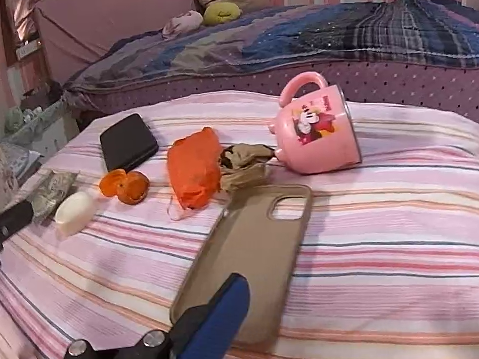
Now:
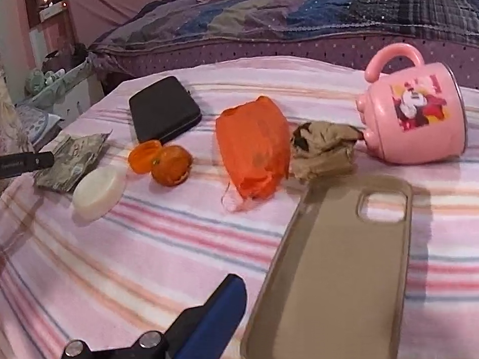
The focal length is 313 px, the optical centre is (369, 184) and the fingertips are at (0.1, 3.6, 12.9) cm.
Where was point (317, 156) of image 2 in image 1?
[236, 171]
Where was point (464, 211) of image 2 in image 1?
[356, 207]
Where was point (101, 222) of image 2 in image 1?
[78, 236]
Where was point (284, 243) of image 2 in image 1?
[207, 241]
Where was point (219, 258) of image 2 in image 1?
[163, 254]
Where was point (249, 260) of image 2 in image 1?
[184, 254]
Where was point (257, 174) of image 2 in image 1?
[193, 189]
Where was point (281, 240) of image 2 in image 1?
[206, 238]
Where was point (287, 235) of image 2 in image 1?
[211, 234]
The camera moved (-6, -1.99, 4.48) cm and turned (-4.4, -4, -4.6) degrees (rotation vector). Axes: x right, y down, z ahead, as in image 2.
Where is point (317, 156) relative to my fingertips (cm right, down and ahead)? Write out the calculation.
In image 1: (236, 171)
Lens distortion: too large to triangulate
Depth ≈ 21.8 cm
Right of the camera = (x − centre x) × depth / focal length = (317 − 369) × 21.8 / 313 = -3.6 cm
Down from the camera = (y − centre y) × depth / focal length = (156 − 184) × 21.8 / 313 = -2.0 cm
Offset = (right, down, depth) − fingertips = (-3.6, -2.0, 21.8) − (0.1, 3.6, 12.9) = (-3.7, -5.6, 8.9) cm
Between the fingers? no
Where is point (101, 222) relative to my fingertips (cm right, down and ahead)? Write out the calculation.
In image 1: (78, 236)
Lens distortion: noticeable, but triangulation still works here
Corrected for the turn = (78, 236) rotated by (4.4, 4, 4.6) degrees = (116, 188)
Parallax in y = 188 − 222 = -34 px
Pixels from centre = 188 − 184 = 4 px
Depth = (focal length × move down − pixels from centre × move ahead) / parallax = (313 × (-1.99) − 4 × 4.48) / (-34) = (-622.87 − 17.92) / (-34) = -640.79 / (-34) = 18.8 cm
Right of the camera ≈ -22.4 cm
Down from the camera ≈ 3.2 cm
Offset = (right, down, depth) − fingertips = (-22.4, 3.2, 18.8) − (0.1, 3.6, 12.9) = (-22.5, -0.4, 5.9) cm
Between the fingers? no
